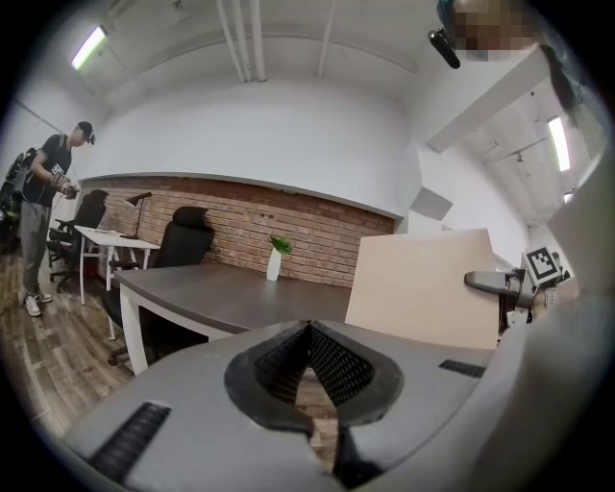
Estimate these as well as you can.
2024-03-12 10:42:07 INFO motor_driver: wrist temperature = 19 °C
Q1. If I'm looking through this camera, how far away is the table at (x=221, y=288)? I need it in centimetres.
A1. 52.8

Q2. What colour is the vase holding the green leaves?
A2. White

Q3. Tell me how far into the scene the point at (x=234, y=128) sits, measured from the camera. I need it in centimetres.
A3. 105.4

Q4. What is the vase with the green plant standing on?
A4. The dark-topped desk

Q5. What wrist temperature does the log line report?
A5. 19 °C

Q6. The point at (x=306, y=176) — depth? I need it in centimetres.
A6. 107.5

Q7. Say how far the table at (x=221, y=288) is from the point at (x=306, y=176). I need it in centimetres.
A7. 96.6

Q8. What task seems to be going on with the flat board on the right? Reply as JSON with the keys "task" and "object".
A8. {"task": "holding or moving a board with a gripper", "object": "flat beige board"}

